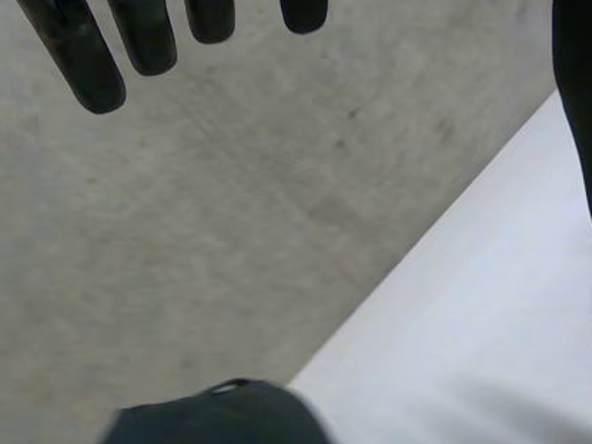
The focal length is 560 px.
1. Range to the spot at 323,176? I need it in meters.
It's about 0.67m away.
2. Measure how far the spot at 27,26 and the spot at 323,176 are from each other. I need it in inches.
Straight line: 14in.
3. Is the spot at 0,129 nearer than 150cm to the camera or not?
yes
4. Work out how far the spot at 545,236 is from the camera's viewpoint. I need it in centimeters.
Looks like 41cm.
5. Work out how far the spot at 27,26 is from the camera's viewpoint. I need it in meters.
Roughly 0.62m from the viewpoint.
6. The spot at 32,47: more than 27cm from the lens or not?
yes
